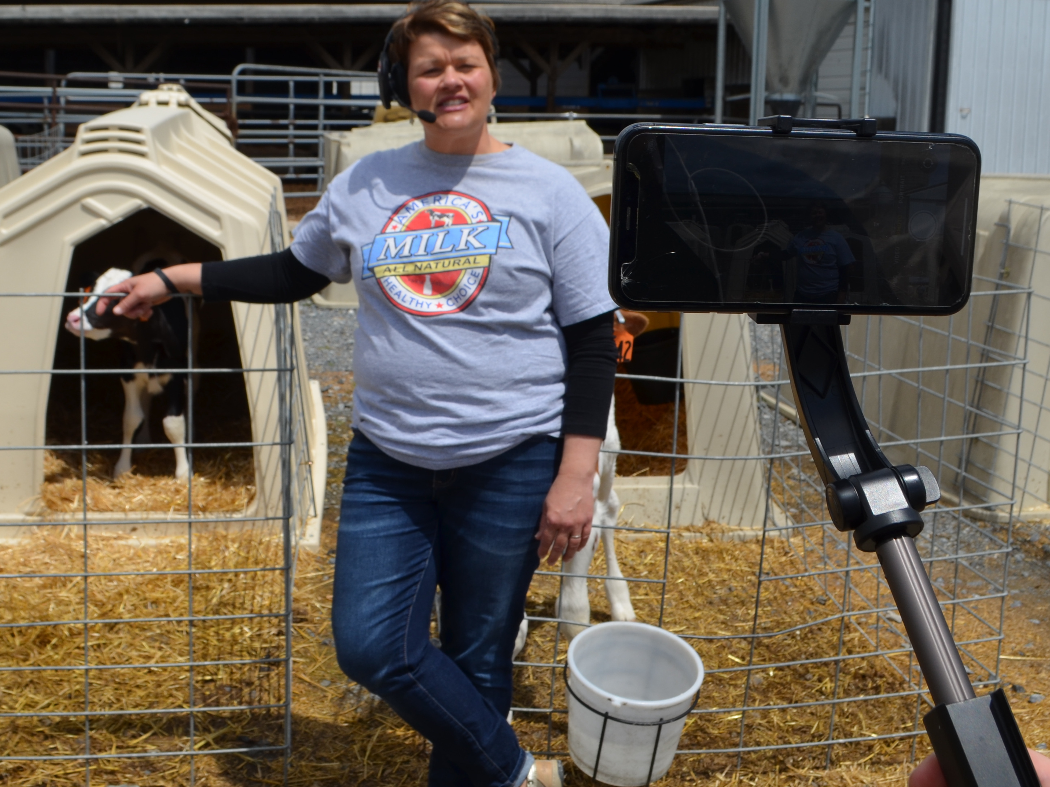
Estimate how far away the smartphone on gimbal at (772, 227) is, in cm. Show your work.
Endpoints: (611, 209), (977, 213)
Actual size ~ 35.9 cm
Size in the image = sqrt((977 - 611)**2 + (213 - 209)**2) = 366 px
Focal length ~ 1150 px
Distance = focal length * actual size / size in the image = 1150 * 35.9 / 366 = 112.8 cm
